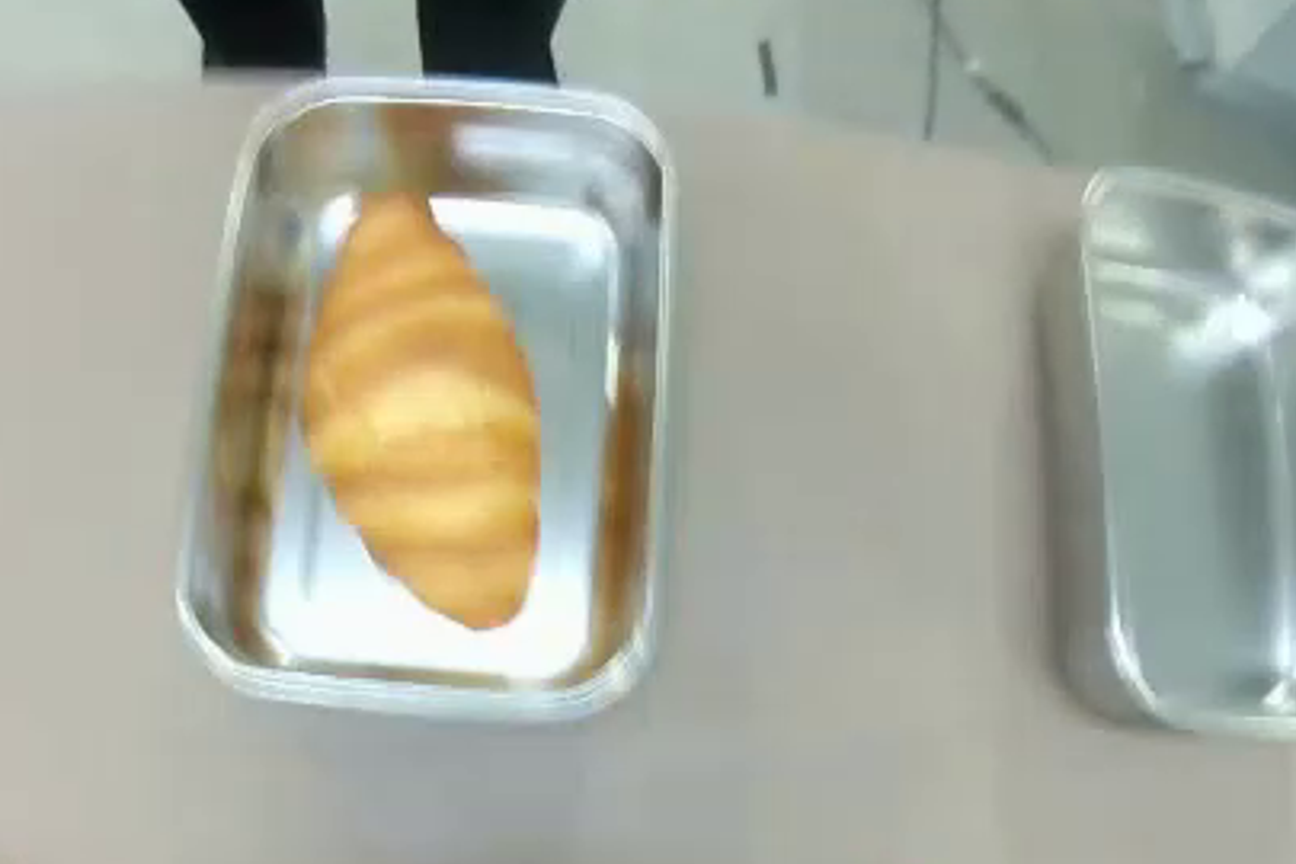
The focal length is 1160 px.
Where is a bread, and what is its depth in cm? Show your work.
Pixel: (420, 408)
Edge pixels: (305, 412), (536, 412)
Size in the image = 536 - 305 = 231 px
Actual size ≈ 6.6 cm
Depth = focal length · actual size / size in the image = 1160 · 6.6 / 231 = 33.1 cm
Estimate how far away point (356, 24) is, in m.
1.403
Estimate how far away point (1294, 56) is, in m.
1.262
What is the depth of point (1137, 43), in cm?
141.0
